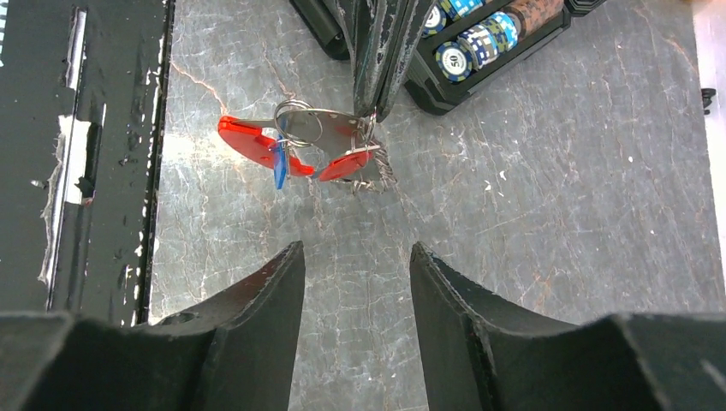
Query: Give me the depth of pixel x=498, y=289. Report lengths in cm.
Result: approximately 39.9 cm
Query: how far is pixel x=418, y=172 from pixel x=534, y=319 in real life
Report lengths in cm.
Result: approximately 32.1 cm
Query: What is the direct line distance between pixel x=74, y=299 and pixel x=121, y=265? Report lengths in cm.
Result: approximately 4.0 cm
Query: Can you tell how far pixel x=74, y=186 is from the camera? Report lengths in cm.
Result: approximately 29.8 cm
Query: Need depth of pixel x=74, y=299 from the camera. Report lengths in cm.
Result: approximately 28.9 cm
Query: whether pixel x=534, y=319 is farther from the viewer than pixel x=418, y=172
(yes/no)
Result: no
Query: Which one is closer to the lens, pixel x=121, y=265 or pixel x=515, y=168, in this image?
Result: pixel x=121, y=265
